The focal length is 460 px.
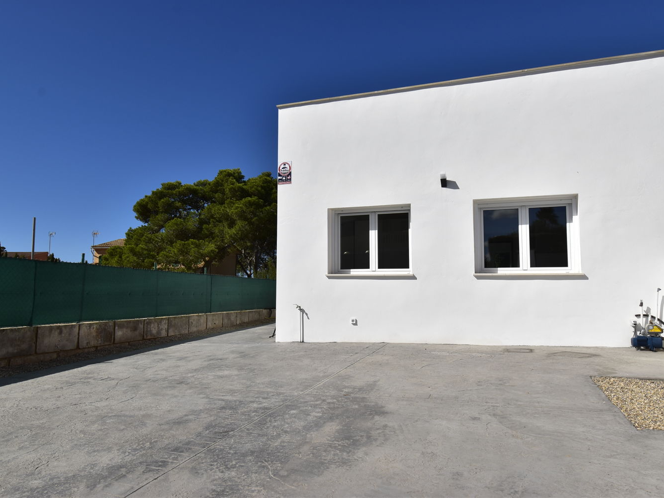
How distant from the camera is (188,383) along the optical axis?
5.36 metres

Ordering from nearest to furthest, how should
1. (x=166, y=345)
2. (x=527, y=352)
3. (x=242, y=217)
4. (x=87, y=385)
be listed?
(x=87, y=385) → (x=527, y=352) → (x=166, y=345) → (x=242, y=217)

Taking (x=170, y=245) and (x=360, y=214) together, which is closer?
(x=360, y=214)

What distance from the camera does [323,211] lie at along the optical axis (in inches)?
333

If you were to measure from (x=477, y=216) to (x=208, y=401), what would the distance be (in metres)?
5.31

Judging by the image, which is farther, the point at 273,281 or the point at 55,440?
the point at 273,281

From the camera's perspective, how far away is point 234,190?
2767 centimetres

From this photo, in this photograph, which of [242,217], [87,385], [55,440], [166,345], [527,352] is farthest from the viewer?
[242,217]

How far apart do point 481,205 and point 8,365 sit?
25.7ft

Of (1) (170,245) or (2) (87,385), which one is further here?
(1) (170,245)

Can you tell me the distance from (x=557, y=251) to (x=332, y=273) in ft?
12.1

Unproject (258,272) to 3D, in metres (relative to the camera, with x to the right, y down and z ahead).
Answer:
(-4.63, 1.46, 29.08)

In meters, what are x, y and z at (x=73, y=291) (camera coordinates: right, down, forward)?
(-4.75, 0.77, 8.35)

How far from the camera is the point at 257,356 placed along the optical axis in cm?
716

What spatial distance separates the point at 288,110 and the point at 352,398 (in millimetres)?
6159

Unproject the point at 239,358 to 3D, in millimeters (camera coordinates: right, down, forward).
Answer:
(-1415, 1675, 7056)

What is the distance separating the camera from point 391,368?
19.1ft

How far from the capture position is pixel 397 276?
25.9 ft

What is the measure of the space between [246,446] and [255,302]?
14043 mm

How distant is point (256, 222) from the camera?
25798 mm

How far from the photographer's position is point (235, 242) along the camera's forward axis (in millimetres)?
26428

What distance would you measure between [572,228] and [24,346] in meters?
8.79

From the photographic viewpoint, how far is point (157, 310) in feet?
35.9
